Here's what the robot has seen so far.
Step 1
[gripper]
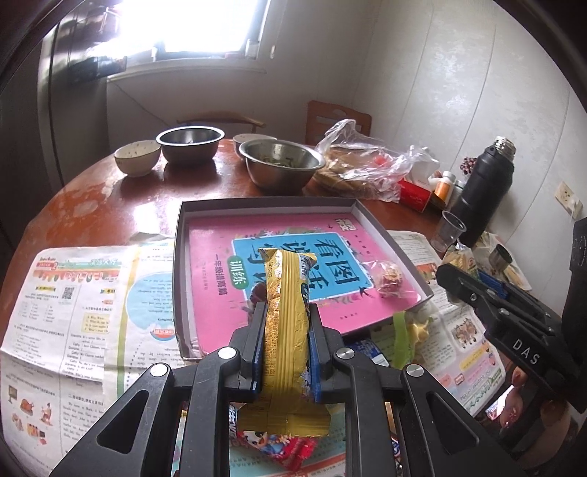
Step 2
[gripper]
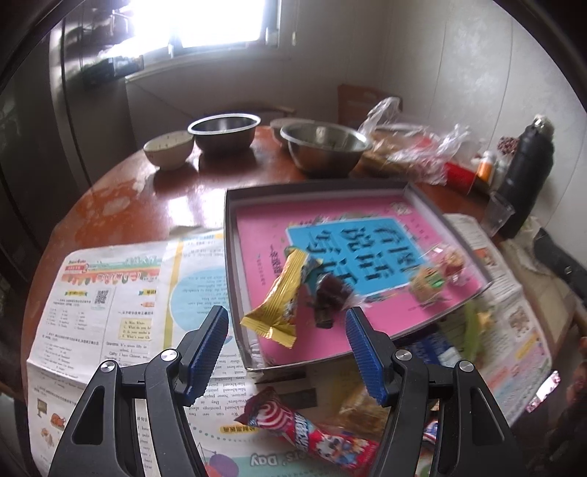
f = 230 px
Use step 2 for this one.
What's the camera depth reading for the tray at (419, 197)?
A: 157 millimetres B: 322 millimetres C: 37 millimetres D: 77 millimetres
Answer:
B: 322 millimetres
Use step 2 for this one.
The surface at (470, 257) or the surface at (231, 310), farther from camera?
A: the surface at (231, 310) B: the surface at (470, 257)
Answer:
B: the surface at (470, 257)
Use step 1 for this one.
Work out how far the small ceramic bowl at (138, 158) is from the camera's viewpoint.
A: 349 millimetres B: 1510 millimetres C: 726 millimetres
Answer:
A: 349 millimetres
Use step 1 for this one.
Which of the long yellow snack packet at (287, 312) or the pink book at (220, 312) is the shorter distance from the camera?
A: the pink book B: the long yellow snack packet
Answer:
B: the long yellow snack packet
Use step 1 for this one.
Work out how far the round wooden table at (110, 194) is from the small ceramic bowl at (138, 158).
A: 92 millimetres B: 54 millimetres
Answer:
A: 92 millimetres
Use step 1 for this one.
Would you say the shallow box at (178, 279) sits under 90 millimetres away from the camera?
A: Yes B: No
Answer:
B: No
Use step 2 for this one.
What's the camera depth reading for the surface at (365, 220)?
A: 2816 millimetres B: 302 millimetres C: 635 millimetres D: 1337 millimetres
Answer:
B: 302 millimetres
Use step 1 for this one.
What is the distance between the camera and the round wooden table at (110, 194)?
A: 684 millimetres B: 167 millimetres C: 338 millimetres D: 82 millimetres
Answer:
C: 338 millimetres
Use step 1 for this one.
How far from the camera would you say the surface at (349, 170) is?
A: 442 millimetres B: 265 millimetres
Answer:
A: 442 millimetres
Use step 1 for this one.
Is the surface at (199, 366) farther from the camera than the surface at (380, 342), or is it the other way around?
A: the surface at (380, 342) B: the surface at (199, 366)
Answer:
A: the surface at (380, 342)
